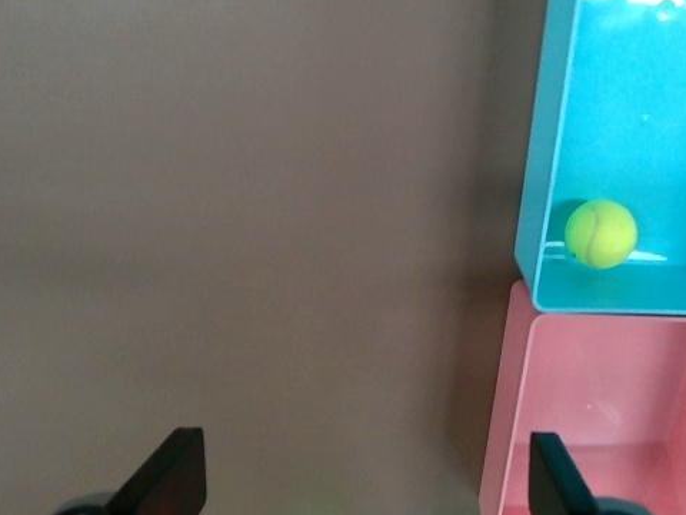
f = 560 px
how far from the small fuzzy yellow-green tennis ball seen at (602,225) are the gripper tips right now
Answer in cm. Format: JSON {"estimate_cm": 39.9}
